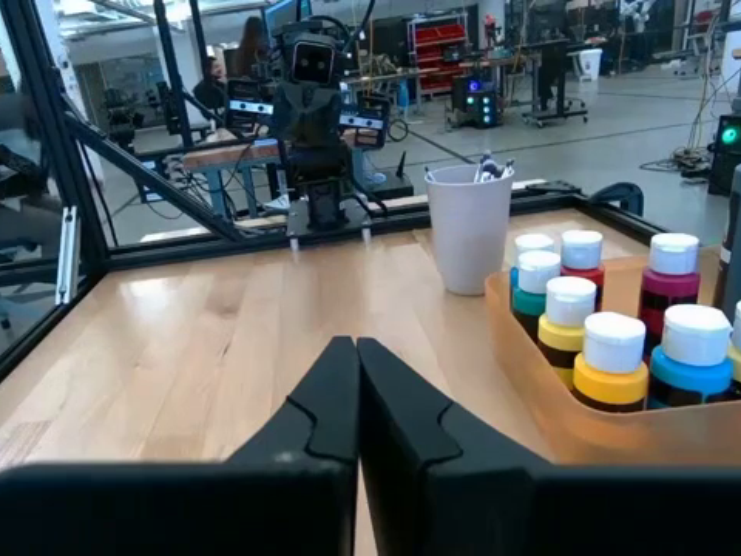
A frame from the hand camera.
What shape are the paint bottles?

The paint bottles are cylindrical.

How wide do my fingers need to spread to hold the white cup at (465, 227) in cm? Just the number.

7.5

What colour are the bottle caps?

The bottle caps are white.

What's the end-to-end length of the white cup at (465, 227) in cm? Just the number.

13.6

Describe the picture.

A black gripper points over a wooden table with a tray of capped bottles and a cup holding pens or markers, with robotic equipment and a workshop behind.

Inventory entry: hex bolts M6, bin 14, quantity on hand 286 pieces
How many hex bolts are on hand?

286 pieces

